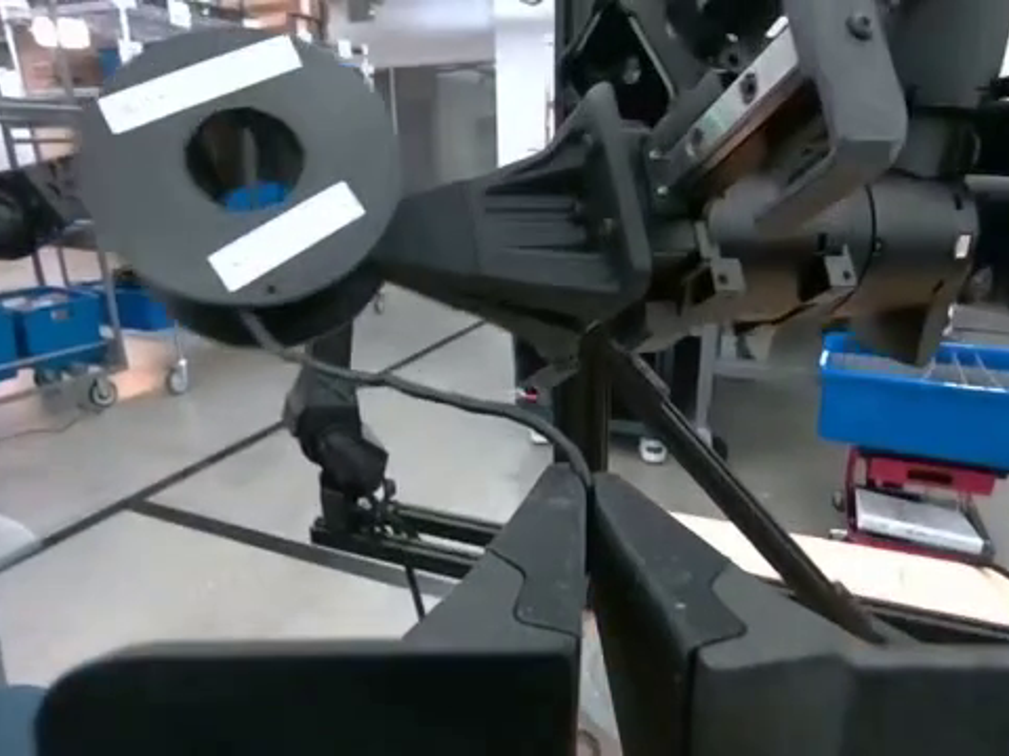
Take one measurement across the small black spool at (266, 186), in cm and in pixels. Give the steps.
True span: about 6.5 cm
Edge pixels: (80, 186), (400, 186)
Span in pixels = 400 - 80 = 320 px
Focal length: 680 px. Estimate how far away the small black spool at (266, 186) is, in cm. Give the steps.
Depth = focal length * true span / span in pixels = 680 * 6.5 / 320 = 13.8 cm
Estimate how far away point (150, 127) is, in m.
0.142
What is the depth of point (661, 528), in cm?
8.3
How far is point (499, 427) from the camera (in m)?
2.843
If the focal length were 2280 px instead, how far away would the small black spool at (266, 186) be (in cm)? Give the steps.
Depth = focal length * true span / span in pixels = 2280 * 6.5 / 320 = 46.3 cm
